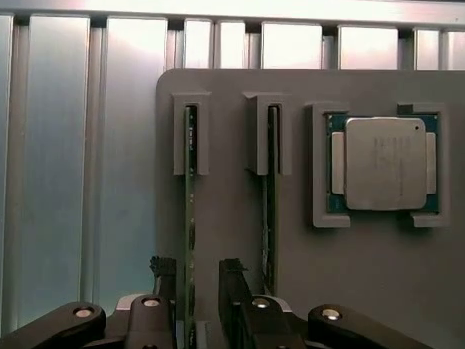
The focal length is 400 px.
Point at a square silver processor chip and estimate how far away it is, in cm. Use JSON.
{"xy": [385, 148], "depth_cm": 17.9}
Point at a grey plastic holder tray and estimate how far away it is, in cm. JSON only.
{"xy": [414, 276], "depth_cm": 19.1}
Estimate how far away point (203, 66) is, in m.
0.201
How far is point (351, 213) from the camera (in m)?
0.191
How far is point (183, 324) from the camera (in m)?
0.180
